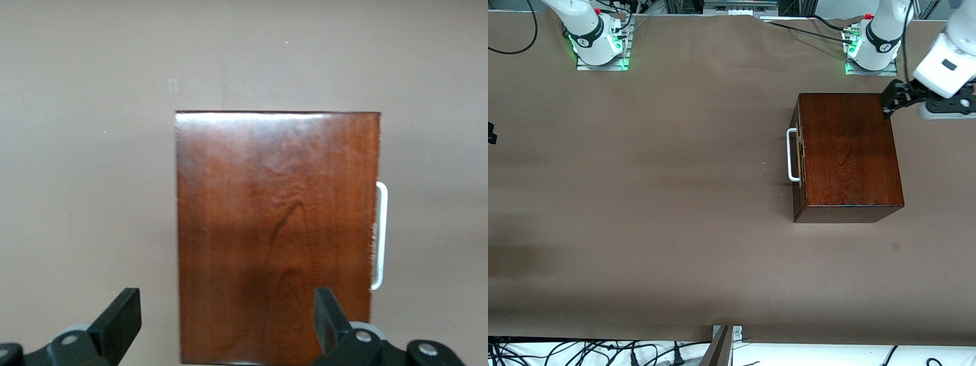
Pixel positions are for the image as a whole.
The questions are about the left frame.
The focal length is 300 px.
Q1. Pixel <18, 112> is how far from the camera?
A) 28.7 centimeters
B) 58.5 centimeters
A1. B)

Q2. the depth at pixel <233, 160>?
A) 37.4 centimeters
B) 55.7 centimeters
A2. A)

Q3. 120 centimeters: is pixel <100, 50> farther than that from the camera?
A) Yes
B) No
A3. B)

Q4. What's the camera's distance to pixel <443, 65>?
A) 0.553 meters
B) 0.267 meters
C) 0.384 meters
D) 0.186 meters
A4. A)

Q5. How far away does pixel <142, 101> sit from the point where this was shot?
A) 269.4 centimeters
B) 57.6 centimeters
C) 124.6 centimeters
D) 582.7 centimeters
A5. B)

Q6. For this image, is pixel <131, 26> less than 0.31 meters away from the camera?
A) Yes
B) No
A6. B)

